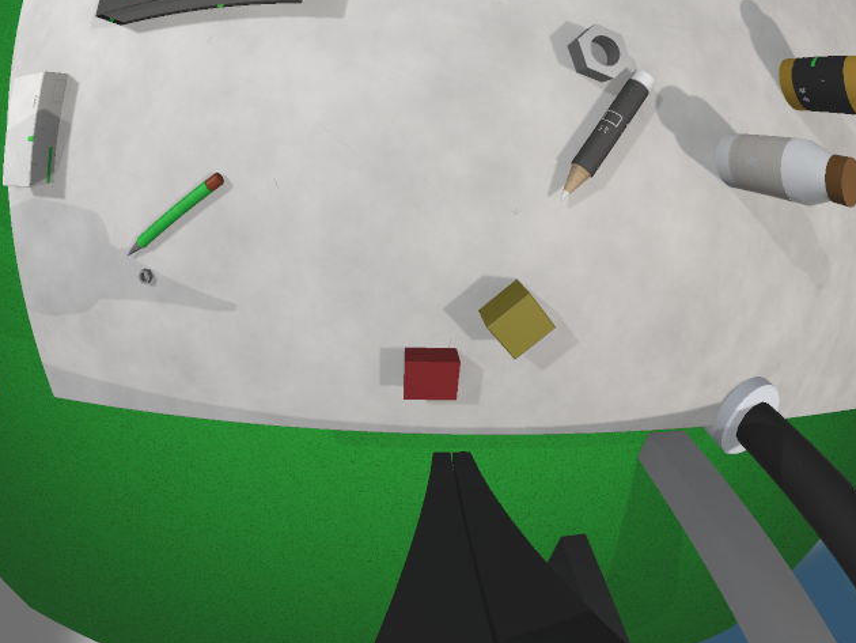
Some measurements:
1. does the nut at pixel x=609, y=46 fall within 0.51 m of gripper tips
Yes
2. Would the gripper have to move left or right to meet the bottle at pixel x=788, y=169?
right
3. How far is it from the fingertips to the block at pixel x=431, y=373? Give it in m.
0.126
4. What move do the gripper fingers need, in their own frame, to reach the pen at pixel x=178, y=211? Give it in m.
left by 0.165, up by 0.107, forward by 0.099
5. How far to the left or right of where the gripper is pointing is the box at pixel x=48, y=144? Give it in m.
left by 0.287
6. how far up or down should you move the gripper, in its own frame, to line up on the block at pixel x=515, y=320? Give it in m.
up by 0.033
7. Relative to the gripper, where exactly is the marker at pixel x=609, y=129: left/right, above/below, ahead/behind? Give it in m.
right by 0.102, up by 0.152, forward by 0.093
